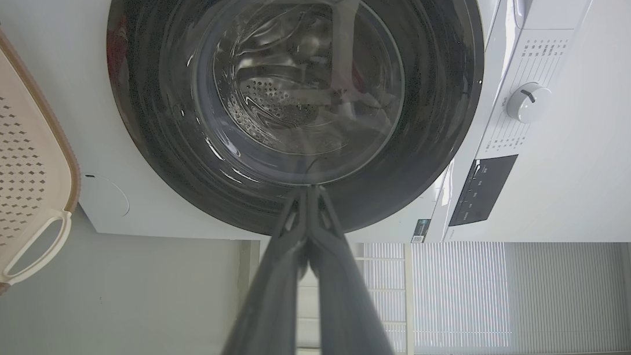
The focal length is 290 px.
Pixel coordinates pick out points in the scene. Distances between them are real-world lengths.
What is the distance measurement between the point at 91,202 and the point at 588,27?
0.879m

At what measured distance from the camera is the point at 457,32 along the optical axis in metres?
0.335

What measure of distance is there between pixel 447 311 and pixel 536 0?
1774 millimetres

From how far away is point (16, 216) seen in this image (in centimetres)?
38.1

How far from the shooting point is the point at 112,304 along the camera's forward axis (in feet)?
2.290

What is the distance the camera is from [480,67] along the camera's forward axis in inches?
14.04

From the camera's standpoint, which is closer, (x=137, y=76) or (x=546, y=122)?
(x=137, y=76)

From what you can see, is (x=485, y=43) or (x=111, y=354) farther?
(x=111, y=354)

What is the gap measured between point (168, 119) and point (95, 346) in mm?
615

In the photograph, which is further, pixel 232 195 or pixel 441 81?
pixel 232 195

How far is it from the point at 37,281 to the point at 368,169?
2.096 feet

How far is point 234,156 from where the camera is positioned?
0.481m

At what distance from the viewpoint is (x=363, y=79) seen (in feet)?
1.385

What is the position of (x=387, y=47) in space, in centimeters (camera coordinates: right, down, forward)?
(9.7, -17.5, 38.3)

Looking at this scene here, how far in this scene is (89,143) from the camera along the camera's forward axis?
18.51 inches

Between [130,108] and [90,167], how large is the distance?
20.5 cm

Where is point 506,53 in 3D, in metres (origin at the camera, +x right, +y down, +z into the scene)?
(0.258, -0.168, 0.379)

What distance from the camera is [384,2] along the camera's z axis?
13.21 inches

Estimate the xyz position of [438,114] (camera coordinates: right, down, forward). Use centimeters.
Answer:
(17.3, -8.8, 39.9)

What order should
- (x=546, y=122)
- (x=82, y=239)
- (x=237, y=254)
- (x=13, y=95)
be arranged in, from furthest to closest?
(x=237, y=254) → (x=82, y=239) → (x=546, y=122) → (x=13, y=95)

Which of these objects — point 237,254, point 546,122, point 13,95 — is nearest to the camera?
point 13,95

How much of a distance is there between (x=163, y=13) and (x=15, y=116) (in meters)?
0.254

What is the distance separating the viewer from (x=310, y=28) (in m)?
0.393
